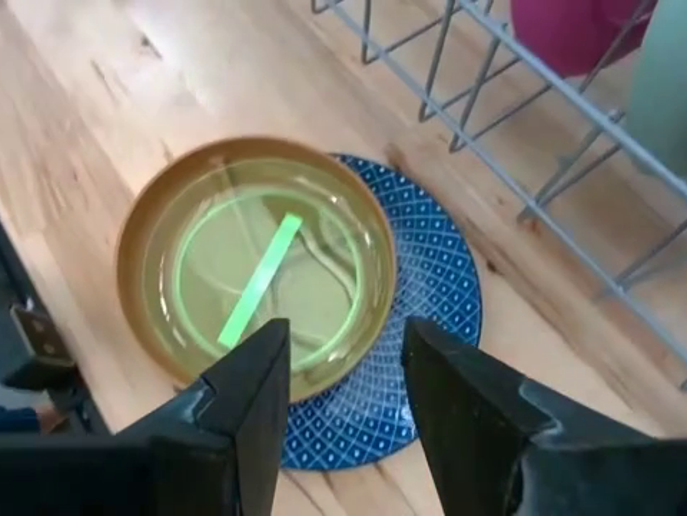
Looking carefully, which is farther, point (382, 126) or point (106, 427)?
point (382, 126)

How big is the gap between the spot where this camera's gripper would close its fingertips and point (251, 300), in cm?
20.1

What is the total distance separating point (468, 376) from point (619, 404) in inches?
11.21

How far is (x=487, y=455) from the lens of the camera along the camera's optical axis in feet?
0.23

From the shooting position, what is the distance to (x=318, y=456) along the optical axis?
0.917 ft

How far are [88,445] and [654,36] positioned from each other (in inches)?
10.57

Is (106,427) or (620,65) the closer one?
(106,427)

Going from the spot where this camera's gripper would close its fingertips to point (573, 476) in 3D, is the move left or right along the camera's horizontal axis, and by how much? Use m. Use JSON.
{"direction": "right", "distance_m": 0.022}

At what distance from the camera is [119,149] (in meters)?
0.37

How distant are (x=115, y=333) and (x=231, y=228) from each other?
110mm

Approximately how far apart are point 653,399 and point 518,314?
0.305 ft

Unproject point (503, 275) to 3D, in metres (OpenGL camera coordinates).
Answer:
(0.114, -0.013, -0.341)

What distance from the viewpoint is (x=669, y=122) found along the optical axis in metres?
0.24

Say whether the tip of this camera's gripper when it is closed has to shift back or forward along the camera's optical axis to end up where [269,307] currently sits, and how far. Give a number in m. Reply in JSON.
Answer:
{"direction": "forward", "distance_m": 0.191}

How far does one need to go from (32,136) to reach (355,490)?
375mm

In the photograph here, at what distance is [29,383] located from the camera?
10.48 inches

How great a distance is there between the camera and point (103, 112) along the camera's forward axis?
0.38m

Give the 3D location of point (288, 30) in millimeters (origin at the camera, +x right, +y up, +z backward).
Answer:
(-50, 205, -413)

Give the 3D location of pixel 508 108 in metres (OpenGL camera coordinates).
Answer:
(0.133, 0.121, -0.384)

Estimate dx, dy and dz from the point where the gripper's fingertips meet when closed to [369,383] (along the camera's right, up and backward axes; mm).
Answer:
(14, -62, -189)

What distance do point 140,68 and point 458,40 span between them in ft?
0.92

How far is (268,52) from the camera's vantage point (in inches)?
15.94

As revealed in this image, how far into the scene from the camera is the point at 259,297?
301 mm

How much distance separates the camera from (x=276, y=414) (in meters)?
0.08

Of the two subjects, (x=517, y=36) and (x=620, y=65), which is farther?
(x=620, y=65)
